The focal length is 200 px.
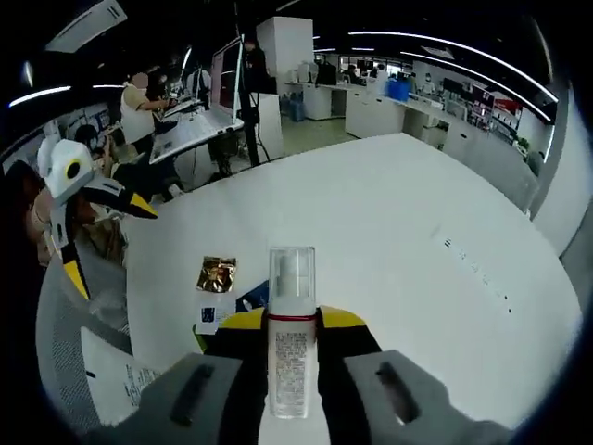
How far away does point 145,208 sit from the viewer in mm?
214

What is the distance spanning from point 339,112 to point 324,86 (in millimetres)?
677

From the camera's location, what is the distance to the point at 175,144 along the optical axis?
413mm

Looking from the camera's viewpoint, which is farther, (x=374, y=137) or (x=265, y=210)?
(x=374, y=137)

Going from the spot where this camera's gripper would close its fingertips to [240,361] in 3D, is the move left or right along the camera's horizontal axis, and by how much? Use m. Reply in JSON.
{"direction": "left", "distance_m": 0.031}

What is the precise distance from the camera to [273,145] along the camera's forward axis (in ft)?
6.646

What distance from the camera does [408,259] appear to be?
0.962 feet

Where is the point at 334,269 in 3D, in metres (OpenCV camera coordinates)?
(0.061, 0.073, 0.291)

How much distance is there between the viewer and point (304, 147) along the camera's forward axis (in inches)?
92.35

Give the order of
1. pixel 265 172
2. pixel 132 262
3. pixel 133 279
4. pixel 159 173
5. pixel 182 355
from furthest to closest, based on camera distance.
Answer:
pixel 159 173 > pixel 265 172 > pixel 132 262 > pixel 133 279 > pixel 182 355

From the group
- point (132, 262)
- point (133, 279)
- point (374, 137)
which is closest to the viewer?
point (133, 279)

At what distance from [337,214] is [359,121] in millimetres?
2627

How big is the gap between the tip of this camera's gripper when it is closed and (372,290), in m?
0.173

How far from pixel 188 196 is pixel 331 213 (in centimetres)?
36.1

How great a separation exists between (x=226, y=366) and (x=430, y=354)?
27.5 centimetres

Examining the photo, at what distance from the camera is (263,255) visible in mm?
316

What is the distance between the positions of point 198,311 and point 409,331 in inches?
11.85

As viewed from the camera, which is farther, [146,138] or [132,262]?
[146,138]

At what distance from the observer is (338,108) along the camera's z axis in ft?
10.277

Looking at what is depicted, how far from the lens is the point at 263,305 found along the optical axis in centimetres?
25.0

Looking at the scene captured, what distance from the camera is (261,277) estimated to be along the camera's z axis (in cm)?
28.6

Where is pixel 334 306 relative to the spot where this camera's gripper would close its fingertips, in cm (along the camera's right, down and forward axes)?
(4.2, 6.1, 11.9)

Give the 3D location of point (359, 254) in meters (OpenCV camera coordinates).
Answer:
(0.106, 0.054, 0.308)

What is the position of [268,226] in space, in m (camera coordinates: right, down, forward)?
(-0.050, 0.009, 0.364)

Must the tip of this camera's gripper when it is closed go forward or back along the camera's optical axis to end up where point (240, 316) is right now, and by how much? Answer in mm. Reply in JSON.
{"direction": "back", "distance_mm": 38}

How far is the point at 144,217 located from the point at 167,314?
152 mm

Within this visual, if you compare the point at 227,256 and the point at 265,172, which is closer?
the point at 227,256
